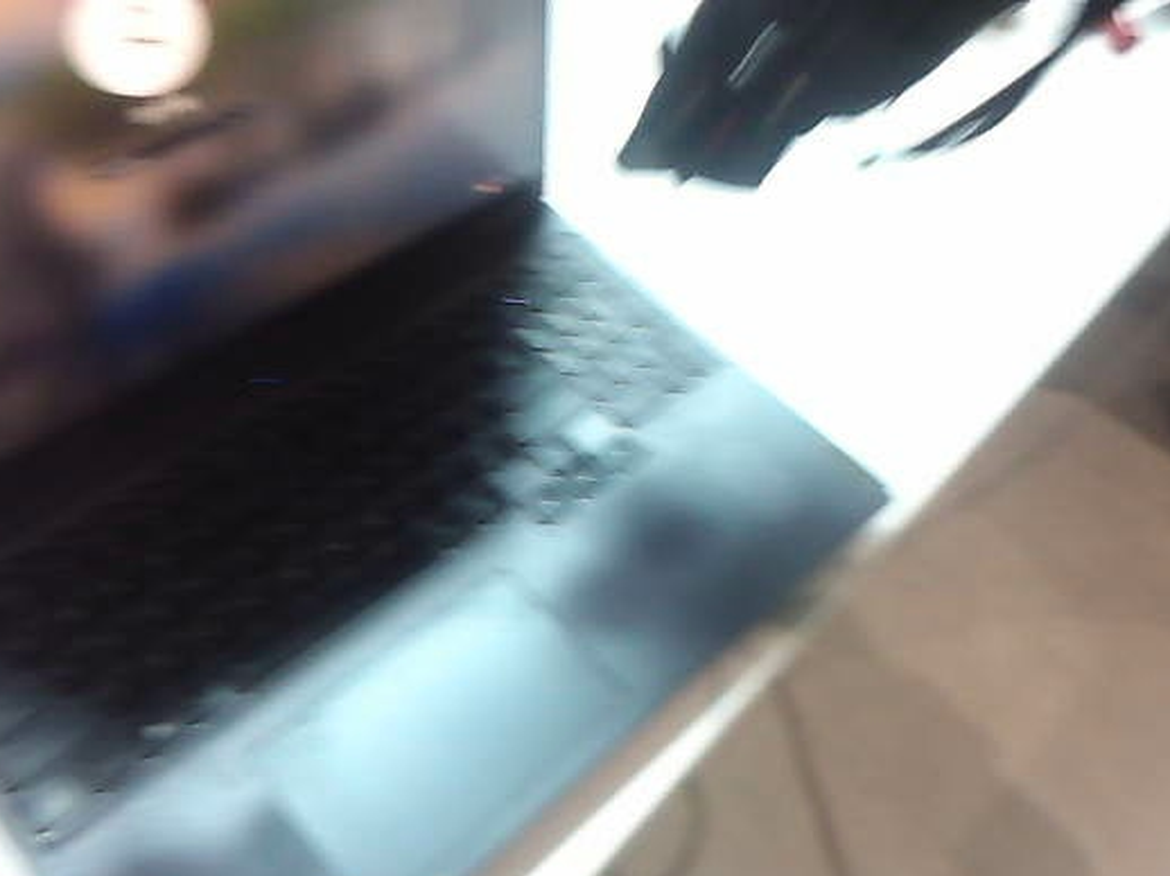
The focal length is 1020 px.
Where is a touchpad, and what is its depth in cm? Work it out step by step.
Position in the image: (416, 768)
Edge pixels: (322, 847), (570, 634)
Apparent size = √((570 - 322)² + (847 - 634)²) = 327 px
Actual size ≈ 12.0 cm
Depth = focal length × actual size / apparent size = 1020 × 12.0 / 327 = 37.4 cm
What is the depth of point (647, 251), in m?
0.554
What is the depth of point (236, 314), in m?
0.433
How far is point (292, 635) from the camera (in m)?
0.396
